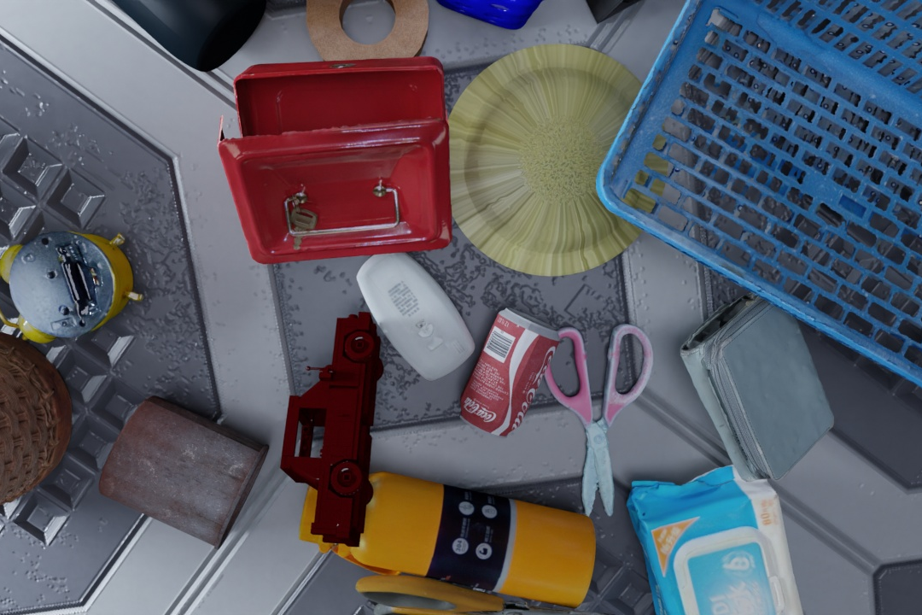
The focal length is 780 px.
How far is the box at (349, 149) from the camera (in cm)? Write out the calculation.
Edge pixels: (218, 152), (449, 152)
Real span parallel to the image plane ≈ 17.3 cm
Span in the image = 449 - 218 = 231 px
Depth = focal length × real span / span in the image = 780 × 17.3 / 231 = 58.4 cm
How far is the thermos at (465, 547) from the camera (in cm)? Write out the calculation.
Edge pixels: (304, 504), (594, 565)
Real span parallel to the image plane ≈ 24.3 cm
Span in the image = √((594 - 304)² + (565 - 504)²) = 296 px
Depth = focal length × real span / span in the image = 780 × 24.3 / 296 = 64.0 cm
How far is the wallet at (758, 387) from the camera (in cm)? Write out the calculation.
Edge pixels: (721, 307), (798, 462)
Real span parallel to the image plane ≈ 13.8 cm
Span in the image = √((798 - 721)² + (462 - 307)²) = 173 px
Depth = focal length × real span / span in the image = 780 × 13.8 / 173 = 62.2 cm
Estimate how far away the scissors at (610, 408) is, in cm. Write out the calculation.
Edge pixels: (637, 327), (586, 515)
Real span parallel to the image plane ≈ 16.4 cm
Span in the image = √((637 - 586)² + (515 - 327)²) = 195 px
Depth = focal length × real span / span in the image = 780 × 16.4 / 195 = 65.6 cm
